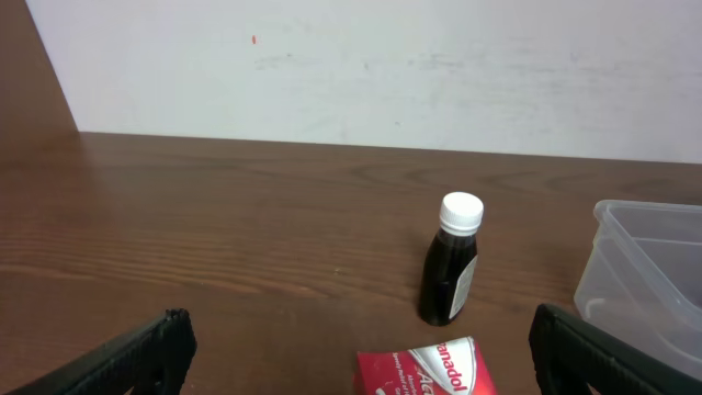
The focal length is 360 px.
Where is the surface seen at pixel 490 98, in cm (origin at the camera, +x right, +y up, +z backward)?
(20.9, 15.3, -54.2)

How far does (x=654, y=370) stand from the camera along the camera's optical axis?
0.199ft

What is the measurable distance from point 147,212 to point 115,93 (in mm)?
300

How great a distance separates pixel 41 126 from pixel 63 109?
0.050 m

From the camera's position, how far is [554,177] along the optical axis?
1.743 feet

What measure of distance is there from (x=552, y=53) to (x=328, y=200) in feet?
1.238

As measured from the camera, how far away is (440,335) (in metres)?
0.293

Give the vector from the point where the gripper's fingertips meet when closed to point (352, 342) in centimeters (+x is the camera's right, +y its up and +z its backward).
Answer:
(0.0, -8.3, -19.1)

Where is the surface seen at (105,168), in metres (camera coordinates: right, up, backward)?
(-0.377, 0.045, -0.537)

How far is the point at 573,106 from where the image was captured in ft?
1.763

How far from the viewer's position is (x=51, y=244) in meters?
0.383

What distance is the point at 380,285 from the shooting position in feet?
1.116

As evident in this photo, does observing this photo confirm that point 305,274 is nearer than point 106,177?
Yes

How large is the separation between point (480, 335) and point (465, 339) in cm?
4.9

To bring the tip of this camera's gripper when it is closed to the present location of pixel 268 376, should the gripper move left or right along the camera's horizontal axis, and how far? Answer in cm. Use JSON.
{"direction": "left", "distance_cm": 6.2}

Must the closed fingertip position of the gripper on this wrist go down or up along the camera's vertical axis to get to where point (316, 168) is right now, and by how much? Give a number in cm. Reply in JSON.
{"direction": "up", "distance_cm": 7.9}

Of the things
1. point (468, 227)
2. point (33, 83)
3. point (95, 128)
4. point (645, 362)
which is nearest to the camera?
point (645, 362)

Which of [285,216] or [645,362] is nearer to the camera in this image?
[645,362]

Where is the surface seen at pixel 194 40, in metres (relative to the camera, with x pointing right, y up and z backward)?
(-0.244, 0.242, -0.541)

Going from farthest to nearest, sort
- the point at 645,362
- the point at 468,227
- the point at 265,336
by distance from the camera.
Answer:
the point at 265,336 → the point at 468,227 → the point at 645,362

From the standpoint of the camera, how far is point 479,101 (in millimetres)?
546

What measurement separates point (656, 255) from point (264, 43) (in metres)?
0.535

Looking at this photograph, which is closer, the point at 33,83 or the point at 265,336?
the point at 265,336

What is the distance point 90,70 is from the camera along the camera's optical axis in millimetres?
587

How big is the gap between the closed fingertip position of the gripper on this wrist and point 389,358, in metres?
0.160

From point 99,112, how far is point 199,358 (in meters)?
0.560

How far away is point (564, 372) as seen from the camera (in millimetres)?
81
